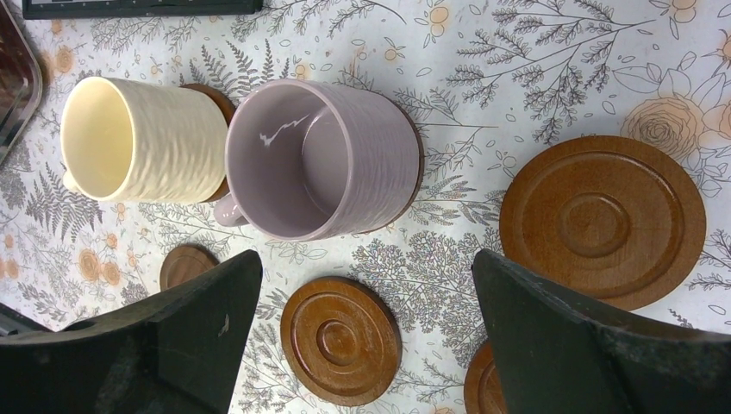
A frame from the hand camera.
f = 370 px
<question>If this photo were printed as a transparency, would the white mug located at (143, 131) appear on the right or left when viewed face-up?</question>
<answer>left</answer>
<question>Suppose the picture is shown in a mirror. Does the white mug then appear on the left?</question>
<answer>no</answer>
